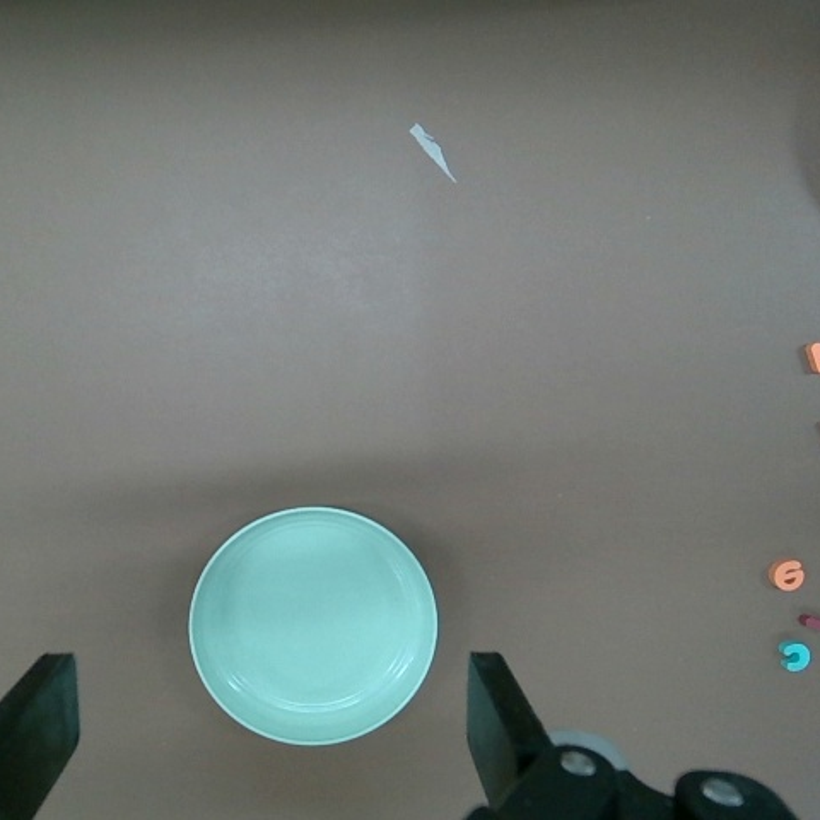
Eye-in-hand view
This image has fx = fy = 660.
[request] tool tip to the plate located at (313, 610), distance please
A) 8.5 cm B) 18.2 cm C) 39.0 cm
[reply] C)
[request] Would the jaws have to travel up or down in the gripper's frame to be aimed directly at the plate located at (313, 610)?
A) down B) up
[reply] A)
